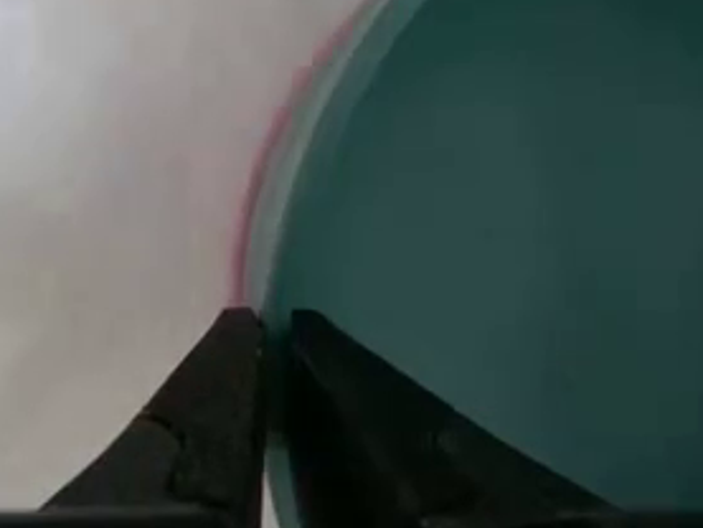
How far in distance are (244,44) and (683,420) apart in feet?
0.460

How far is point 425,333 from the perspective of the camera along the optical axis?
0.481 ft

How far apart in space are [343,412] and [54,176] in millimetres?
164

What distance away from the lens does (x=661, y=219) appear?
0.529 feet

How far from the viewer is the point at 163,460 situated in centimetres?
6.5

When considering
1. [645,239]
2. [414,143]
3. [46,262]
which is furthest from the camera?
[46,262]

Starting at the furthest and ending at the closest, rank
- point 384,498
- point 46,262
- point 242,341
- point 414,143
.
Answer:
point 46,262 → point 414,143 → point 242,341 → point 384,498

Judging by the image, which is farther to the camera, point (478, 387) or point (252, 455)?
point (478, 387)

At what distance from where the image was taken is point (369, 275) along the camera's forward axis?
0.138 metres

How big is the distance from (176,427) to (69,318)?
16.4 centimetres

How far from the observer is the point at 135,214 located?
224 mm

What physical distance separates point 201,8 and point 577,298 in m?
0.128

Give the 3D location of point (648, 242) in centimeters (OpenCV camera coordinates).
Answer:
(5.3, -0.4, 16.2)

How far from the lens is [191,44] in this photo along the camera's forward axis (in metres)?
0.222

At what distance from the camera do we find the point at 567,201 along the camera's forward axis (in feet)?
0.506

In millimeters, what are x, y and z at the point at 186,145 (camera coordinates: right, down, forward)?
(-47, -33, 226)

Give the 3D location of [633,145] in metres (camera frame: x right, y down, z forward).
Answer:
(0.048, -0.021, 0.155)

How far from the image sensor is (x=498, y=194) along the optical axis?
5.84 inches

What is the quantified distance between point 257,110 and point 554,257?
10.5 centimetres

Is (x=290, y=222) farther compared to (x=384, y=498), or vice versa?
(x=290, y=222)

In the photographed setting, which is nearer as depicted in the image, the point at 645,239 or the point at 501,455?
the point at 501,455

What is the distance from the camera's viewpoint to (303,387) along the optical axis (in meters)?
0.089

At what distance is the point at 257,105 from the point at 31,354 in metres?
0.095
